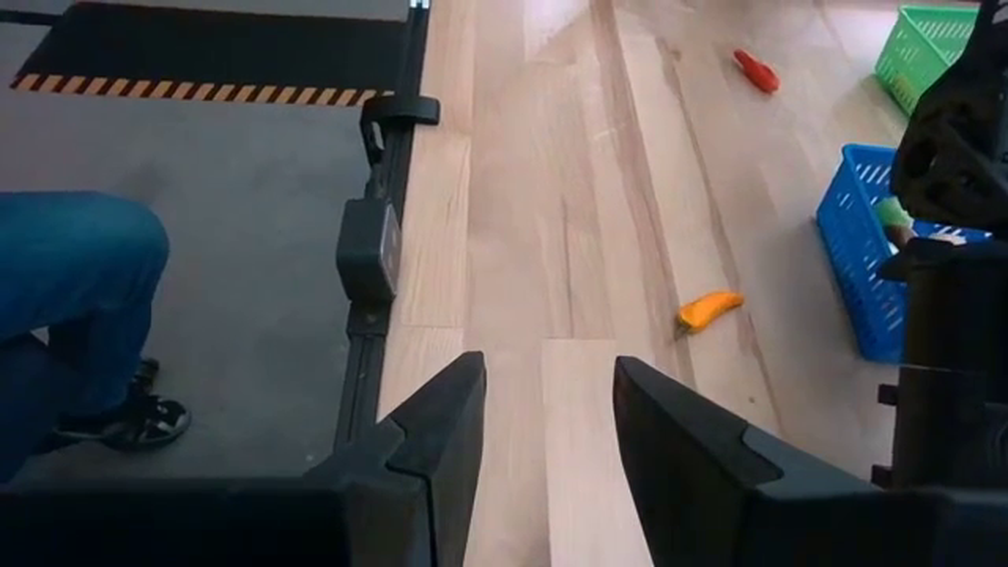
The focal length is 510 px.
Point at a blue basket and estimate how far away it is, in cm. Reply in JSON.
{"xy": [856, 238], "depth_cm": 33.1}
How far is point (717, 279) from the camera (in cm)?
34.9
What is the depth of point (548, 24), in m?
0.495
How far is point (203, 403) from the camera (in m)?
1.101
